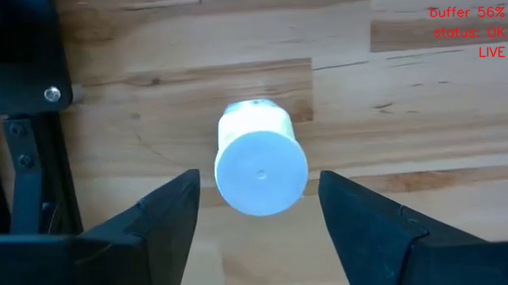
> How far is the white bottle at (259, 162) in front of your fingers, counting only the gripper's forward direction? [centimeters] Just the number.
1.1
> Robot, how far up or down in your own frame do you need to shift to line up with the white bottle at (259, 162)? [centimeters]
up by 0.4
